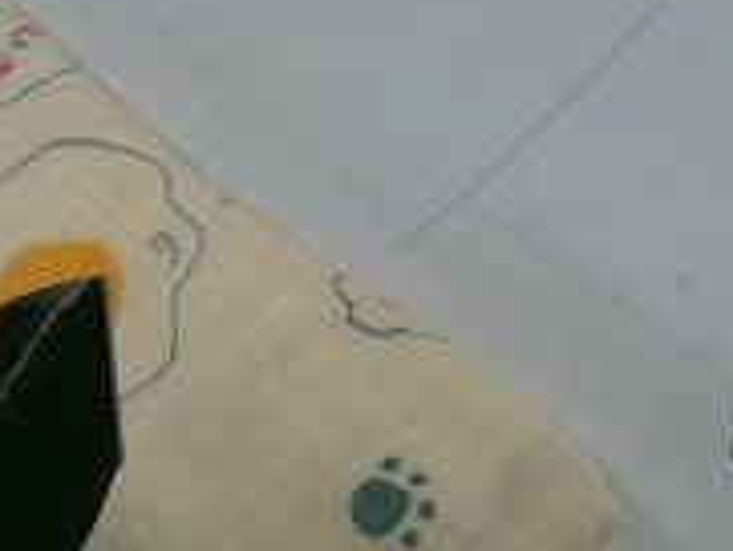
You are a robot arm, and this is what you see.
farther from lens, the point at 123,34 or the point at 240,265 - the point at 123,34
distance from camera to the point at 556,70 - 24cm
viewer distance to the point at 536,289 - 20cm
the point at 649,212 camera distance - 21cm
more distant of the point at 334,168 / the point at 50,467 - the point at 334,168
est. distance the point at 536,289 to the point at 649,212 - 3cm
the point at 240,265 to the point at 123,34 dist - 13cm
